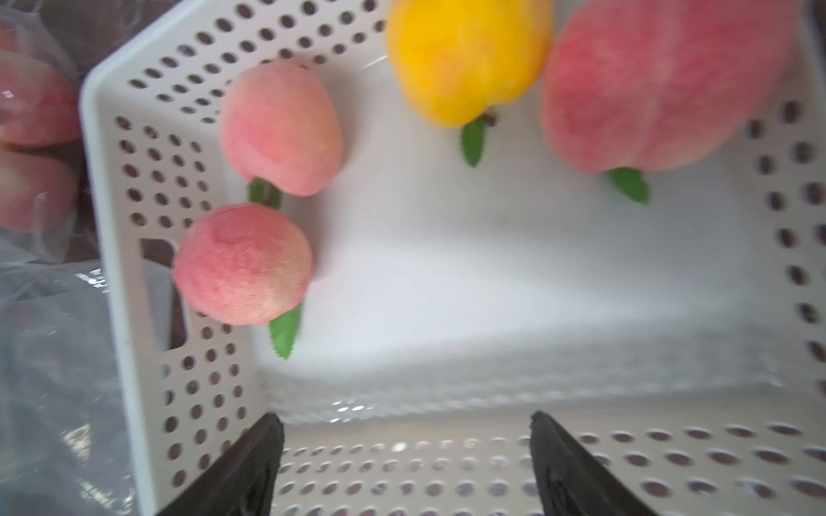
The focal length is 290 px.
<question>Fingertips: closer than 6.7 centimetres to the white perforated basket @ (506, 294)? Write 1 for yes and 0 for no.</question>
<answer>0</answer>
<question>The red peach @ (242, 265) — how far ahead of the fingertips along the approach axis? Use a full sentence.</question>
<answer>Ignoring sideways offset, the red peach @ (242, 265) is ahead of the fingertips along the tool axis by 7.8 centimetres.</answer>
